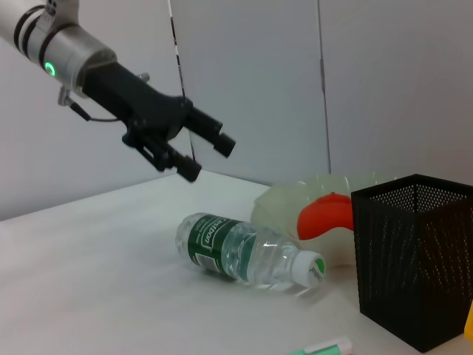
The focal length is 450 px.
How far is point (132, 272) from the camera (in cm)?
53.6
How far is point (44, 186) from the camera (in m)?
0.860
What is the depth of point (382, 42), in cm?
54.8
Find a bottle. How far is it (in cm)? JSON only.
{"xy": [247, 251], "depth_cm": 44.0}
